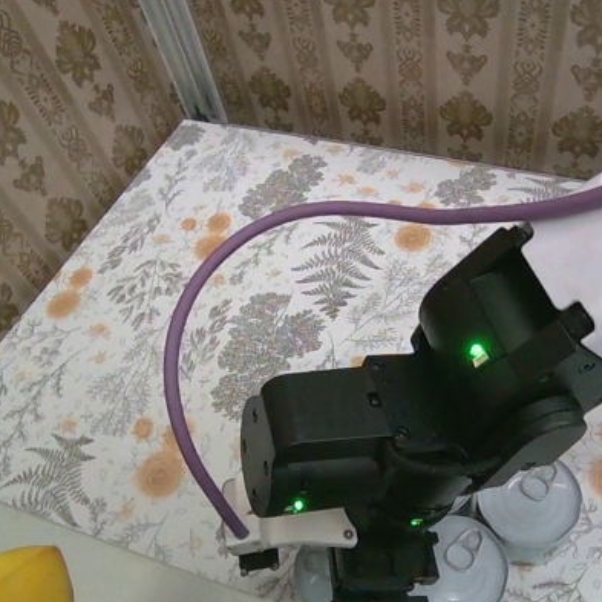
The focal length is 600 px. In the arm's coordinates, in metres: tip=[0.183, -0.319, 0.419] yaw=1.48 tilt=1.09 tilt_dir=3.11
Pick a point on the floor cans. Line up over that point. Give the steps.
Floor cans: pixel (532, 504)
Spot straight below the gripper: below the picture
Offset right in the picture ≈ 0.082 m
Offset up in the picture ≈ 0.138 m
Picture right, in the arm's axes = (cos(yaw), sin(yaw)) = (cos(1.48), sin(1.48)) = (0.091, 0.996)
Picture up, in the arm's axes = (-sin(yaw), cos(yaw)) = (-0.996, 0.091)
Move = offset right * picture right + offset up * picture up = 0.082 * (0.091, 0.996) + 0.138 * (-0.996, 0.091) = (-0.130, 0.094) m
Goal = tip + move = (0.183, -0.319) + (-0.130, 0.094) = (0.053, -0.225) m
Distance to move = sqrt((-0.130)^2 + 0.094^2) = 0.160 m
Lined up to begin with (within 0.02 m)? 0.160 >= 0.02, so no
